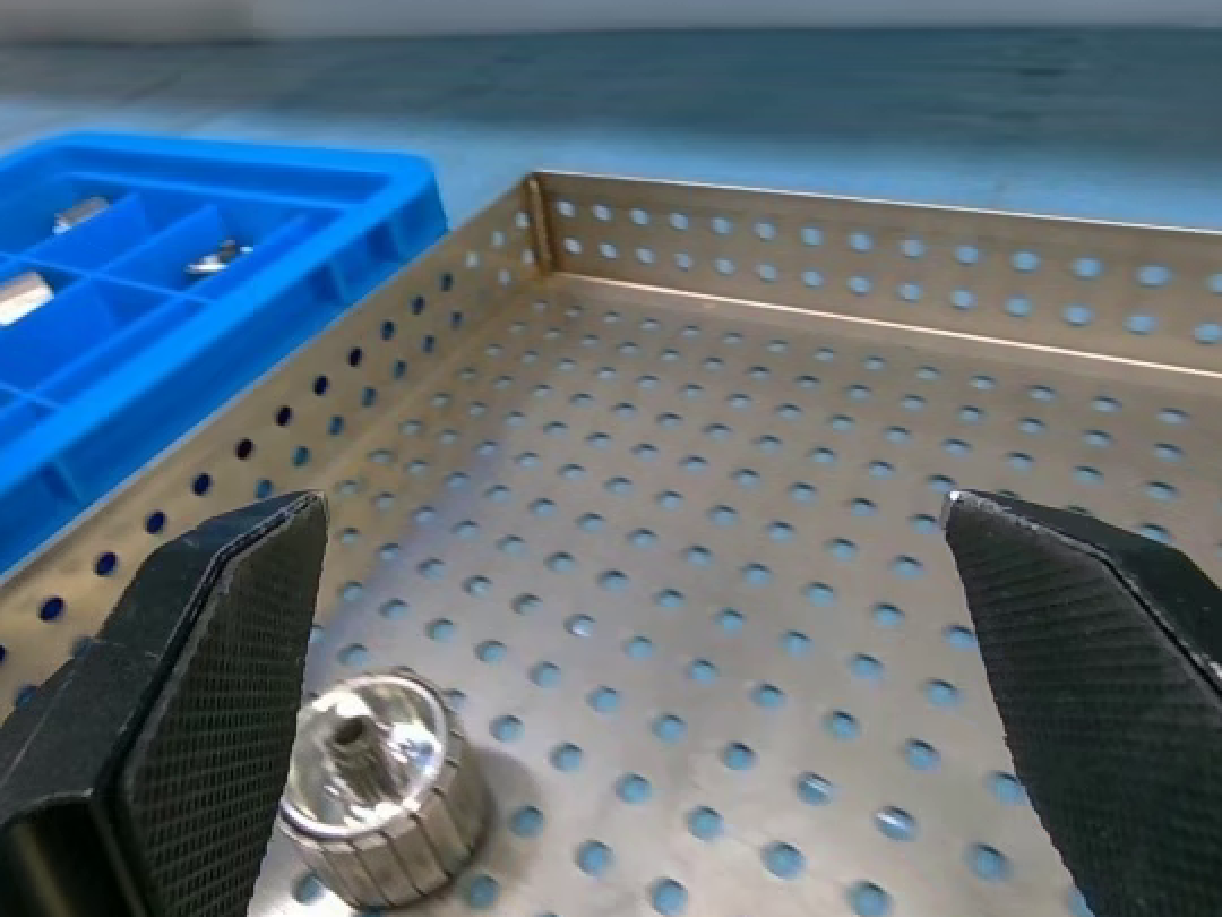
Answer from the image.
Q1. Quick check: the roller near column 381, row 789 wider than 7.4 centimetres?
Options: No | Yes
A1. No

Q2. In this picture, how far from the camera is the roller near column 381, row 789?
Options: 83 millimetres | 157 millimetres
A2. 157 millimetres

